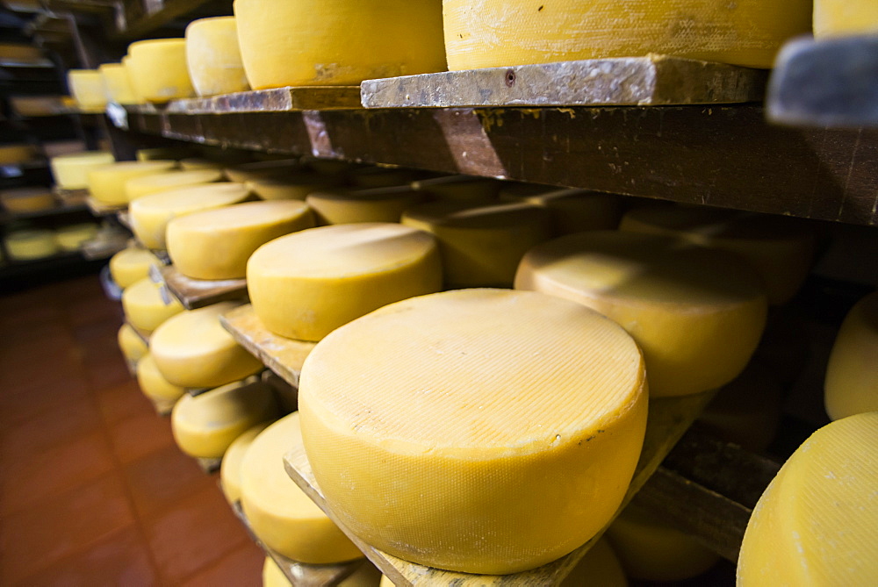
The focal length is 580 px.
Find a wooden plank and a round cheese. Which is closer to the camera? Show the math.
Wooden plank: pixel (575, 83), depth ≈ 39.2 cm
Round cheese: pixel (475, 426), depth ≈ 47.5 cm
Comparison: 39.2 < 47.5
Closer to the camera: wooden plank
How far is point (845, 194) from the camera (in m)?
0.46
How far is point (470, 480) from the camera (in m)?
0.45
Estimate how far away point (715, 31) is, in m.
0.41
